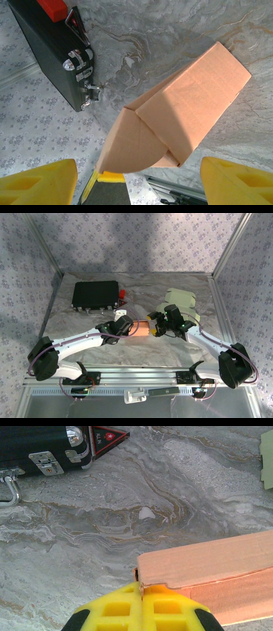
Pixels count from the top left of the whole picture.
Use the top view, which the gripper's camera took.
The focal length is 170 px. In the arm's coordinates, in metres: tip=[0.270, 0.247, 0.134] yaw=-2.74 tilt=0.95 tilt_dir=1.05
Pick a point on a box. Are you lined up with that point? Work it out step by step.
Box: pixel (192, 98)
Where the gripper would land if lowered vertically: (160, 145)
Offset right in the image: about -0.007 m, ignoring height (the point only appears right of the landing spot because of the viewpoint)
Offset up in the image: about 0.006 m
Image right, in the arm's axes = (cos(yaw), sin(yaw)) = (cos(-2.74), sin(-2.74)) = (-0.920, -0.391)
Image up, in the arm's axes = (-sin(yaw), cos(yaw)) = (0.391, -0.920)
Move = offset right * image right + offset up * image up = -0.007 * (-0.920, -0.391) + 0.006 * (0.391, -0.920) = (0.009, -0.003) m
New position = tip + move = (0.270, 0.247) + (0.009, -0.003) = (0.279, 0.244) m
Distance to move = sqrt(0.009^2 + (-0.003)^2) = 0.009 m
Lined up (within 0.02 m)? 0.009 < 0.02, so yes
